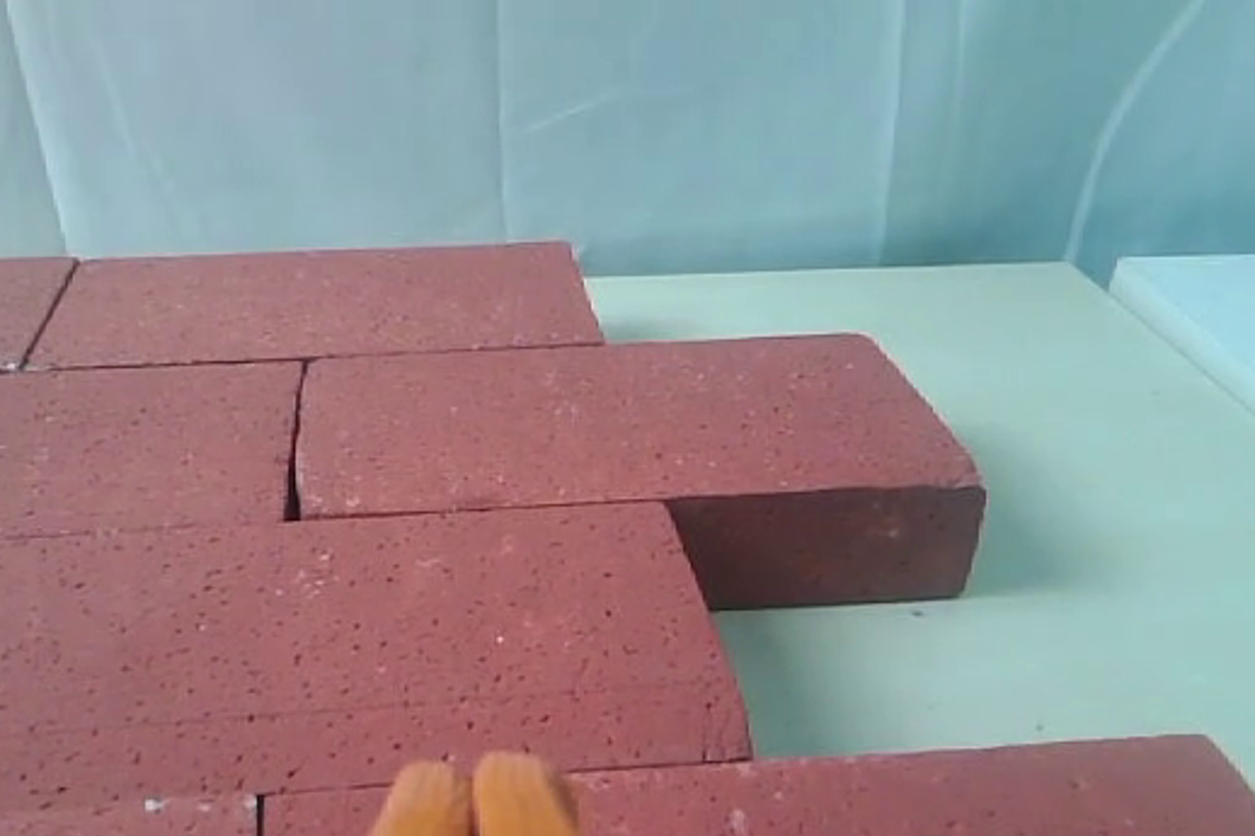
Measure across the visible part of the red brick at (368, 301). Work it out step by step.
Real size: about 23.2 cm
Endpoints: (54, 315), (585, 293)
Size in the image = sqrt((585 - 54)^2 + (315 - 293)^2) = 531 px
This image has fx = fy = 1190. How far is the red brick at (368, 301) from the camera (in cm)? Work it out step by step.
Distance = focal length * real size / size in the image = 1190 * 23.2 / 531 = 52.0 cm
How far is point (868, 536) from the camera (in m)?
0.415
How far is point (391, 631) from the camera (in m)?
0.342
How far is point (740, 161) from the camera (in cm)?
65.4
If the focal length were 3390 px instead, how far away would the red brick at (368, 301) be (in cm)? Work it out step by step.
Distance = focal length * real size / size in the image = 3390 * 23.2 / 531 = 148.1 cm
